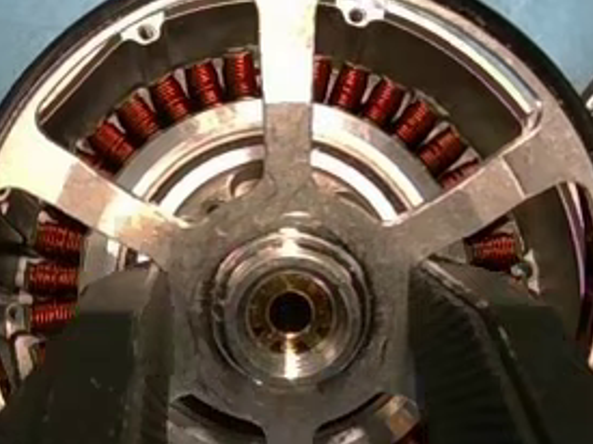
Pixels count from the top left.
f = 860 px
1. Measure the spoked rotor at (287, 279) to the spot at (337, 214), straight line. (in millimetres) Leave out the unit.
10
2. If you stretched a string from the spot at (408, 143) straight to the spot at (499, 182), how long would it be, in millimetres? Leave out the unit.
17
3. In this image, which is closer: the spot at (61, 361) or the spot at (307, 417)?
spot at (61, 361)
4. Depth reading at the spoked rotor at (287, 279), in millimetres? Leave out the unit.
107
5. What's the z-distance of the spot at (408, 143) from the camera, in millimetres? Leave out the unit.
130
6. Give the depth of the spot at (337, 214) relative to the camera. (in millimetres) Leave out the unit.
109
